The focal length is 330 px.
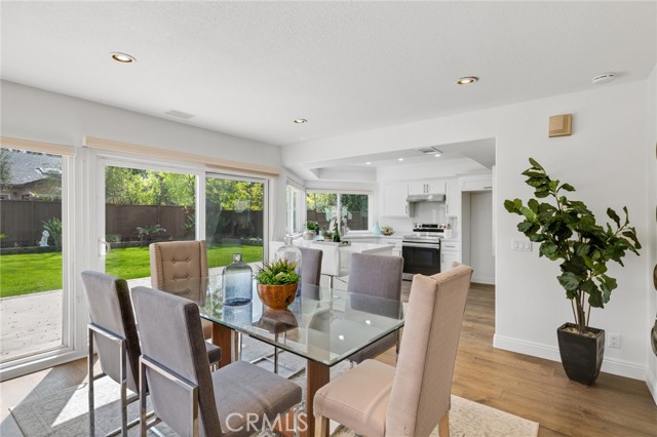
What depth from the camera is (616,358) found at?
9.14ft

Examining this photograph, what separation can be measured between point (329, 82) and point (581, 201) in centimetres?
228

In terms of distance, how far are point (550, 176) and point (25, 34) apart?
403 centimetres

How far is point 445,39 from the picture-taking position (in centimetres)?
202

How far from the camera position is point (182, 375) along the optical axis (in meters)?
1.32

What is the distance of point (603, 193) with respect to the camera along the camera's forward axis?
2.82 m

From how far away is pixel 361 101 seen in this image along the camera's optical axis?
3117mm

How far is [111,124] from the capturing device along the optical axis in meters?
3.29

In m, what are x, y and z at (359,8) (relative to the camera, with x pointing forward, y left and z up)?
(1.71, -0.16, 1.08)

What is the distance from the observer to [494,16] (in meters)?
1.79

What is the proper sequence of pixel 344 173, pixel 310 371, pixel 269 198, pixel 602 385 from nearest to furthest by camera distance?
pixel 310 371
pixel 602 385
pixel 269 198
pixel 344 173

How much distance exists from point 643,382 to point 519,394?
43.1 inches

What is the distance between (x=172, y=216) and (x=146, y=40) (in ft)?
7.47

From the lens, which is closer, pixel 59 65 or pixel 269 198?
pixel 59 65

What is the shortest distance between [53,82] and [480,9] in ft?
10.4

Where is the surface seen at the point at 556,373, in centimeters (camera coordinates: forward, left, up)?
(278, -191, -130)

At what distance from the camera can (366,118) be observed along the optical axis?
3666 millimetres

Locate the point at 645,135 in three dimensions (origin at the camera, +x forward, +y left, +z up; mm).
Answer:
(2670, -2538, 662)

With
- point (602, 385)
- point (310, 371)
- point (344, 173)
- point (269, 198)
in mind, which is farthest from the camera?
point (344, 173)

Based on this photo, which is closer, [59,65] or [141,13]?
[141,13]

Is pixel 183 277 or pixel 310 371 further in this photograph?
pixel 183 277

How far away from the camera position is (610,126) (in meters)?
2.78

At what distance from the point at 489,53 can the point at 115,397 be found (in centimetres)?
352
